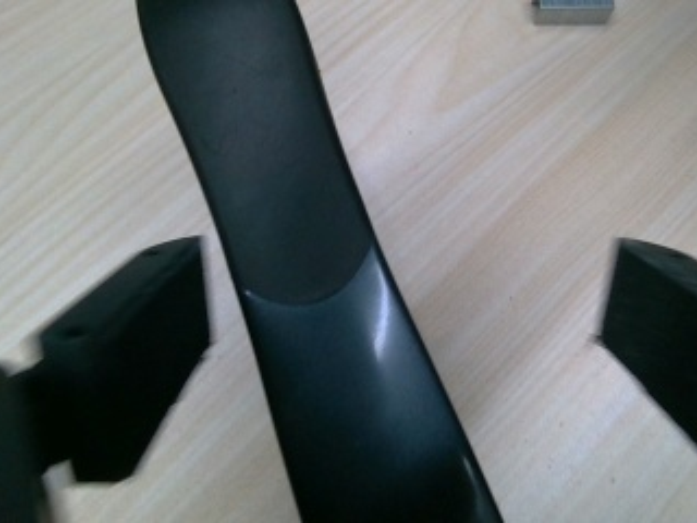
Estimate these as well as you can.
Tell which is farther away: the spot at pixel (388, 29) or the spot at pixel (99, 469). the spot at pixel (388, 29)
The spot at pixel (64, 64) or the spot at pixel (689, 197): which one is farther away from the camera? the spot at pixel (64, 64)
Distance, the spot at pixel (532, 301) to the spot at pixel (155, 118)? Round it. ~18 cm
Let me know the depth of the spot at pixel (155, 118). Round it. ~21 cm
Find the depth of the spot at pixel (532, 301). Round it. ~18 cm
